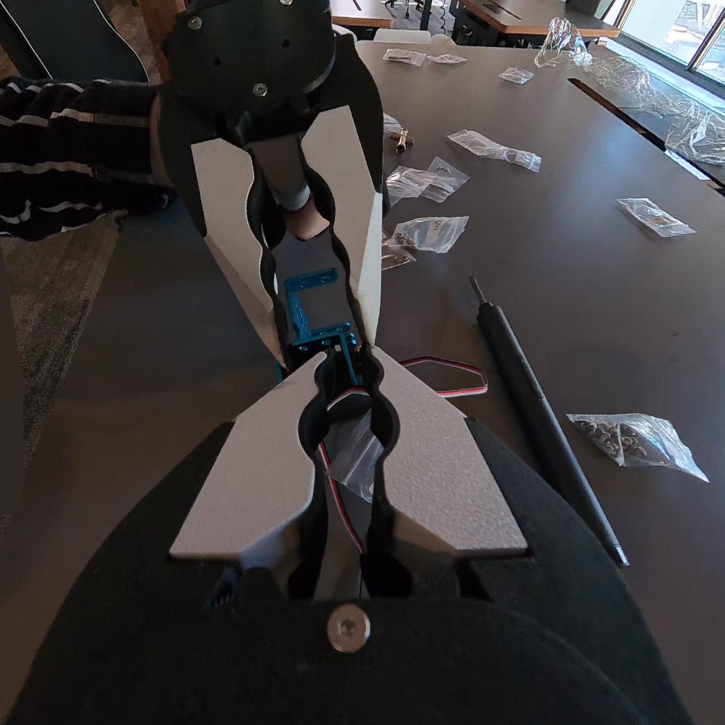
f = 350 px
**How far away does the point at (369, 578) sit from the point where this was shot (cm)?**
14.6 centimetres from the camera.

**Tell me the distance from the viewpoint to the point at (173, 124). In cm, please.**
15.6 centimetres, roughly.

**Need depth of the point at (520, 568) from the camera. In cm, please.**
Close to 6.0 centimetres.

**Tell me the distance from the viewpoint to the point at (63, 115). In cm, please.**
Approximately 24.9 centimetres.

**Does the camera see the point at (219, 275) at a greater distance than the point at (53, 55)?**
No.

